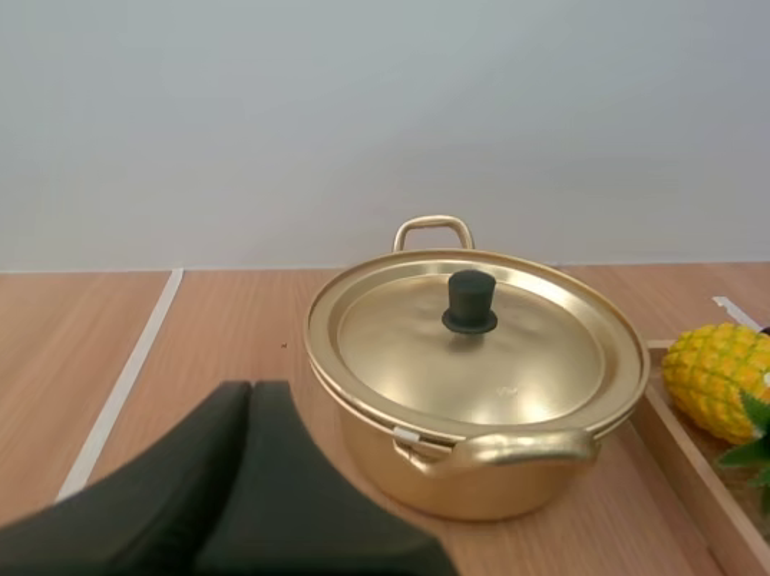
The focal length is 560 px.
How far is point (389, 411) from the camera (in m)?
0.238
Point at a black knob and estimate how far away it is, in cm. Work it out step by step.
Location: (469, 303)
Opposite edges: (469, 270), (469, 333)
Span in the image = 333 − 270 = 63 px
Physical span ≈ 3.2 cm
Depth = focal length × physical span / span in the image = 560 × 3.2 / 63 = 28.4 cm
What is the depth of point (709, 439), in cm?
29.7
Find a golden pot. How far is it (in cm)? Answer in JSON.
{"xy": [479, 396], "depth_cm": 24.7}
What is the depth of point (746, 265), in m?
0.483
